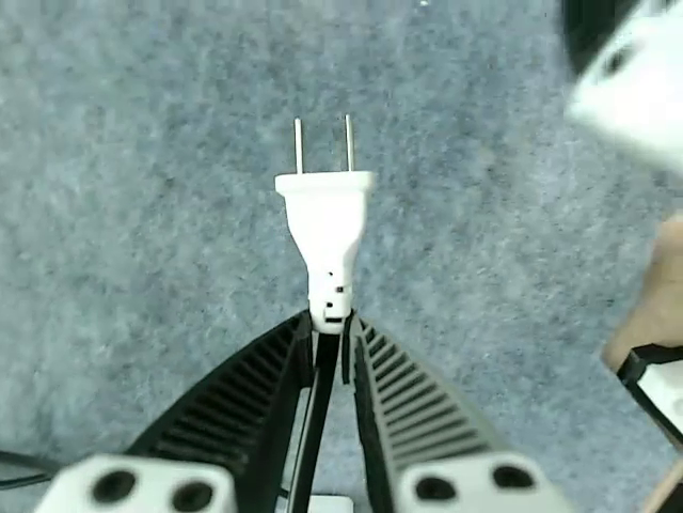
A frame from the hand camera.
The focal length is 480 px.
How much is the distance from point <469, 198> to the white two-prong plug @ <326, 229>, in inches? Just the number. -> 2.5
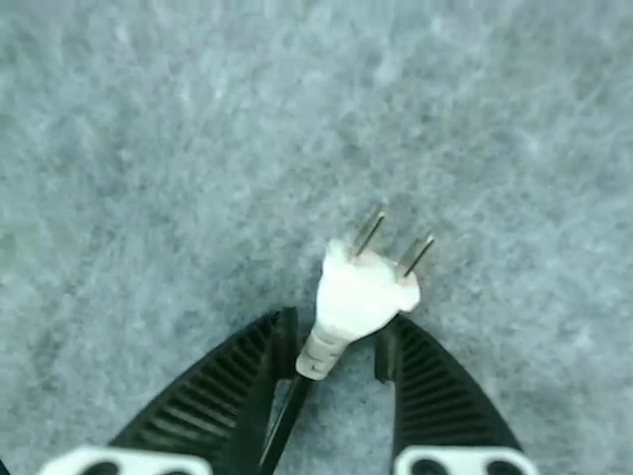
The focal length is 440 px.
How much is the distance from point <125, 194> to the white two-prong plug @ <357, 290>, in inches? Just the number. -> 2.9
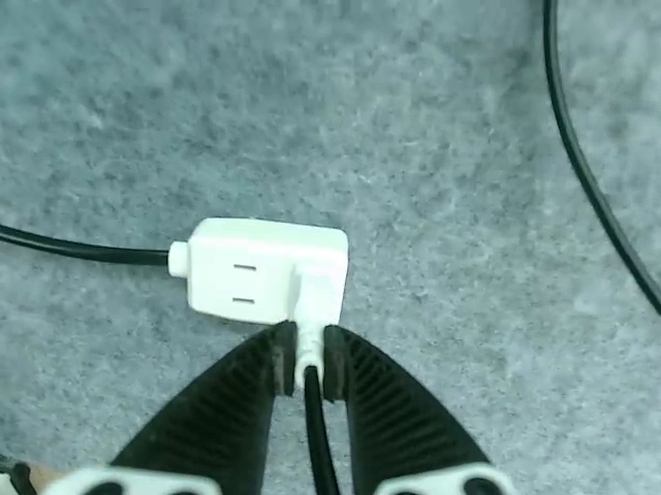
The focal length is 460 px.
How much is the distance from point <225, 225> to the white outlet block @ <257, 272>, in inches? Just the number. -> 0.7
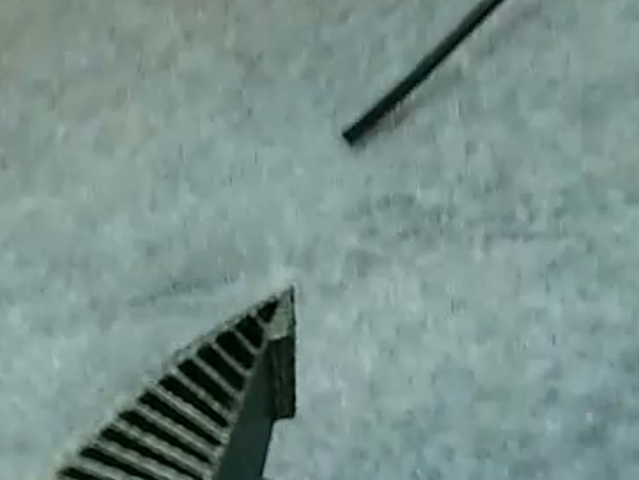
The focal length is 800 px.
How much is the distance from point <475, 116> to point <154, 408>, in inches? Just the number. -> 5.3
